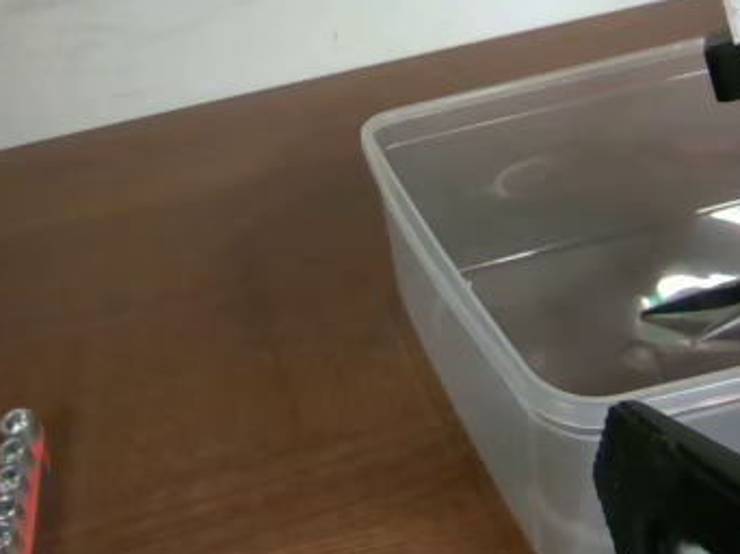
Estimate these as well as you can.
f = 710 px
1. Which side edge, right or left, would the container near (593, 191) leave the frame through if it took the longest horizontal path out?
Left.
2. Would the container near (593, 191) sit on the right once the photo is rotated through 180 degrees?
No.
